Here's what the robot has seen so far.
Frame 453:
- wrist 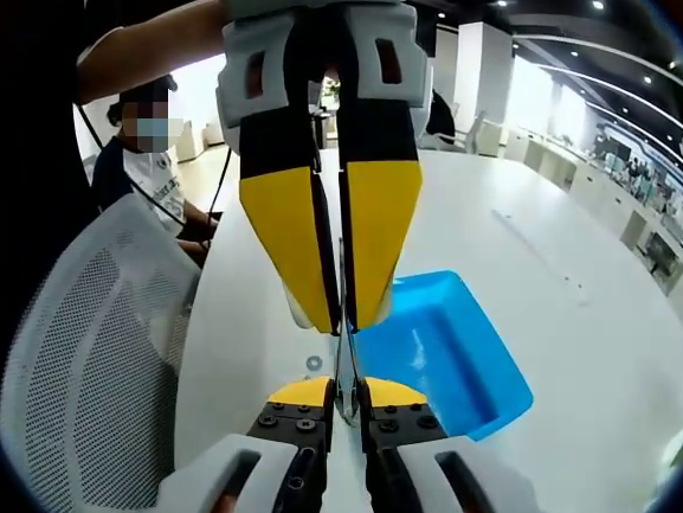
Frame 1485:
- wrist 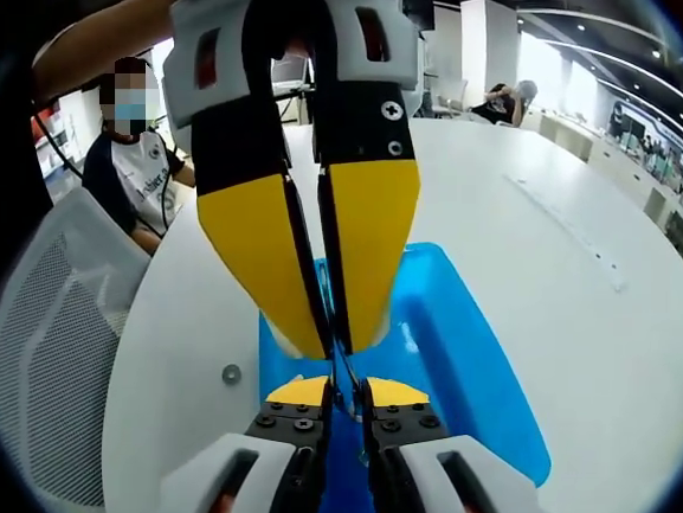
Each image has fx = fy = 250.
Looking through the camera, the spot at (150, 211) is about 0.6 m away.
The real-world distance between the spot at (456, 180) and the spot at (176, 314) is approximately 0.4 m.
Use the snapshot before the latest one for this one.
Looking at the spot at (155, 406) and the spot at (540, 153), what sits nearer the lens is the spot at (155, 406).
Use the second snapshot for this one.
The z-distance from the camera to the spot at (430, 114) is 2.3 m.
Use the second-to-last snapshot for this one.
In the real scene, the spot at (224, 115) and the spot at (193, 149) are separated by 4.4 m, point to point.
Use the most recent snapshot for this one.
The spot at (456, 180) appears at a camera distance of 0.4 m.
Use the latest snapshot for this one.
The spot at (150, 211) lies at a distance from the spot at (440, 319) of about 0.8 m.
